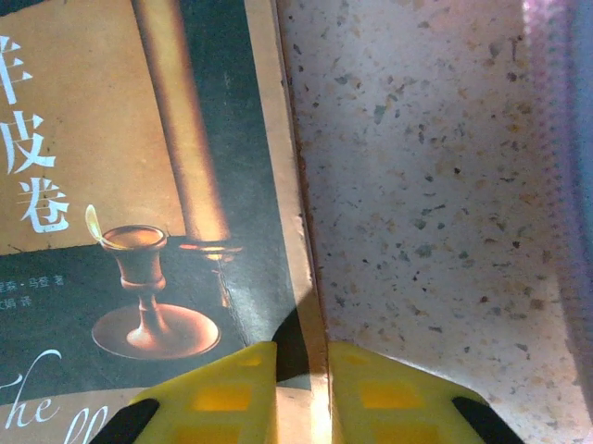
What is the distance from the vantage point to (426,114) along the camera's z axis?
0.083 meters

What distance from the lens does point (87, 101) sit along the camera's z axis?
0.286ft

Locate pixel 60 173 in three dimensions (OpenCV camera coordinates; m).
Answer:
(-0.061, -0.014, 0.093)

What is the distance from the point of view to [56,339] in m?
0.106

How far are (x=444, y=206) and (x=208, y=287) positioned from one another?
62mm

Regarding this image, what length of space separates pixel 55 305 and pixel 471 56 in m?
0.125

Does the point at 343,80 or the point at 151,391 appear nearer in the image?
the point at 151,391

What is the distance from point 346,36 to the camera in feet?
0.276

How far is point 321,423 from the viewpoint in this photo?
101 mm

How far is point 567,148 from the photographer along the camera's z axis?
0.254ft

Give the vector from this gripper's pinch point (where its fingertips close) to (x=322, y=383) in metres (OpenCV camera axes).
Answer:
(0.005, 0.008, 0.005)

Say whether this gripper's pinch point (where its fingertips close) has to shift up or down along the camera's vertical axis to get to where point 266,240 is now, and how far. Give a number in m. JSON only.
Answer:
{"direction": "up", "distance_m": 0.031}

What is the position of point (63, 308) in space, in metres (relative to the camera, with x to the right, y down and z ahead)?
(-0.067, 0.024, 0.103)

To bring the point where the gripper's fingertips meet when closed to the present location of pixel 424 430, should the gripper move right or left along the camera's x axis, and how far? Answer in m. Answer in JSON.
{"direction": "right", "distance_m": 0.019}

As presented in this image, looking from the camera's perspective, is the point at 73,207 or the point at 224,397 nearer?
the point at 224,397

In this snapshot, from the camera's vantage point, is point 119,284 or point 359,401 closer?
point 359,401

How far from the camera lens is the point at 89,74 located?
8.6cm

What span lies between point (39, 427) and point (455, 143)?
148mm

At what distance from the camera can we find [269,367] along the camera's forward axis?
2.96 inches

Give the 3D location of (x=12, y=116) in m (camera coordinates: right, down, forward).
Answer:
(-0.072, -0.028, 0.091)

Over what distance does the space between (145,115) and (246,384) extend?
6.6 centimetres

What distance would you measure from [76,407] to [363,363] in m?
0.091

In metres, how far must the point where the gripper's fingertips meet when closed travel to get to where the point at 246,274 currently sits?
0.026

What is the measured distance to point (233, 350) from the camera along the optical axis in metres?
0.098

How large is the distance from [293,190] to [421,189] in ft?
0.101
